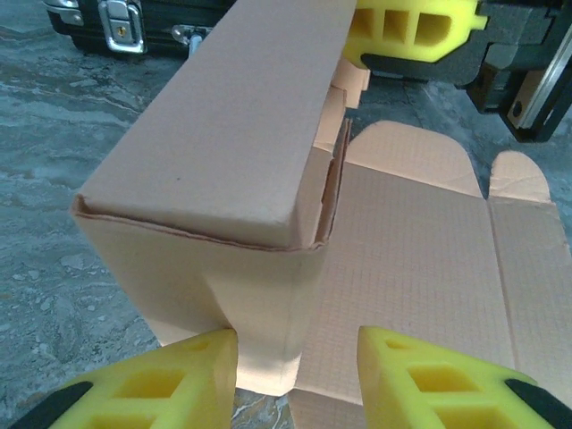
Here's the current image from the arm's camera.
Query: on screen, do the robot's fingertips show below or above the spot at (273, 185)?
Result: below
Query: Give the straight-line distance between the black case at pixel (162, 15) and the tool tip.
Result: 23 centimetres
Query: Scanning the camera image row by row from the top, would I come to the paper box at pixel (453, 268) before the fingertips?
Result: yes
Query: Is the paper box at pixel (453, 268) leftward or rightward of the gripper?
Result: right
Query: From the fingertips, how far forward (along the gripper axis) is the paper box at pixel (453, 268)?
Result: 9 centimetres
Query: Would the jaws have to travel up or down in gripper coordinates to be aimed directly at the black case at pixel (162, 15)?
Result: up
